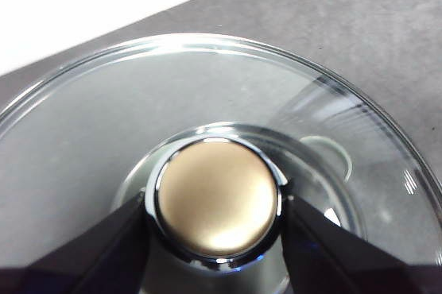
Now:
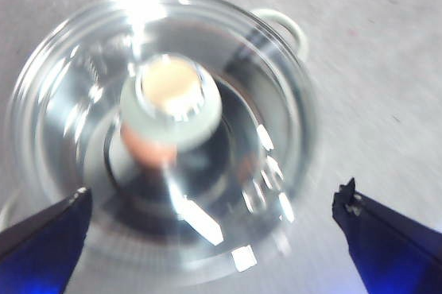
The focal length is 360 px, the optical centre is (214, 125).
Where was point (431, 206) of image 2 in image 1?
out of view
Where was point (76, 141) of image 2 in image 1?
hidden
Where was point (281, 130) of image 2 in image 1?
hidden
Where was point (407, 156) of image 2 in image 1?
out of view
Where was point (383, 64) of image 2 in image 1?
hidden
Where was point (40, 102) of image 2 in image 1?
hidden
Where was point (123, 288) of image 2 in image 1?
on the gripper
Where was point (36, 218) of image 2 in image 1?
on the gripper
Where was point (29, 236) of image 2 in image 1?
on the gripper
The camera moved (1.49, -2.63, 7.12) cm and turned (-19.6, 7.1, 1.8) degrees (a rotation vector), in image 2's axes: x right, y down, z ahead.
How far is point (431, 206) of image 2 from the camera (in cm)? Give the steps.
Same point in image 1: out of view, so can't triangulate
Depth: about 43.7 cm
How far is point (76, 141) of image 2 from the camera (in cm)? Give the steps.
Same point in image 1: hidden, so can't triangulate
Depth: about 32.9 cm
